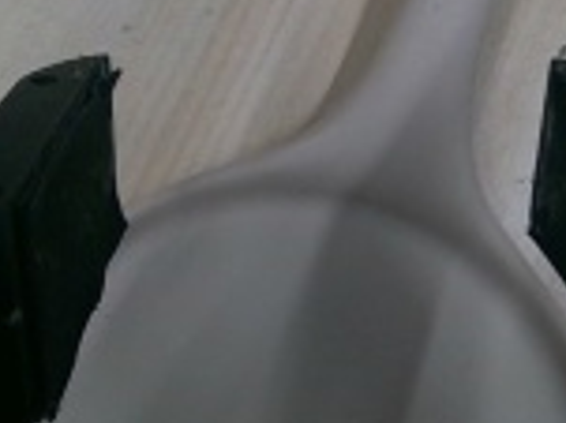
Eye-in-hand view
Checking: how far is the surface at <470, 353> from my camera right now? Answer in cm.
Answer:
I'd say 13.9 cm.
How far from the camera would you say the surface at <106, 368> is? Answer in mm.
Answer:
Roughly 136 mm.
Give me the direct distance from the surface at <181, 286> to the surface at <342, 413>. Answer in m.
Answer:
About 0.033 m apart.
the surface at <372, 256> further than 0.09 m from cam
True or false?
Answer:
true
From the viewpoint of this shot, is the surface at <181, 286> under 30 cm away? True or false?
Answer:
true
